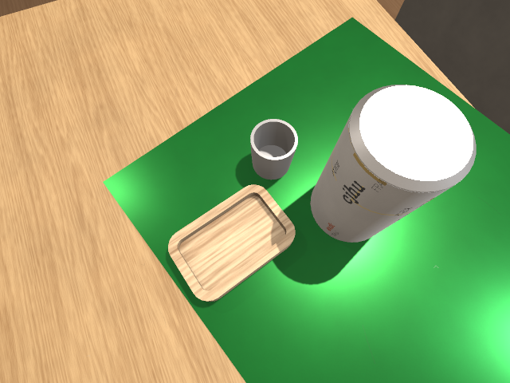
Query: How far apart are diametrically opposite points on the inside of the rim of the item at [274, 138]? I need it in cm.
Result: 3.4 cm
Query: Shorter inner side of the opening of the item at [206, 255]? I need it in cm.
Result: 4.7 cm
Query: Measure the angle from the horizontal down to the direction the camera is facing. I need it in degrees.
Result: 68 degrees
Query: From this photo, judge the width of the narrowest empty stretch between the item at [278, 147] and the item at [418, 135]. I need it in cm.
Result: 2.7 cm
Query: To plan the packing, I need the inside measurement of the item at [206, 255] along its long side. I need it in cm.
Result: 8.0 cm
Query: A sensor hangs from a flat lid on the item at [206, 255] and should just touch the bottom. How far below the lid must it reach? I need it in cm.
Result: 0.8 cm
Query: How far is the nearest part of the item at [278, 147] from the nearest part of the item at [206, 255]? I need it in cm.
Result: 1.4 cm
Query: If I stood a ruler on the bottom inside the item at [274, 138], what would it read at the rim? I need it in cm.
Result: 3.6 cm
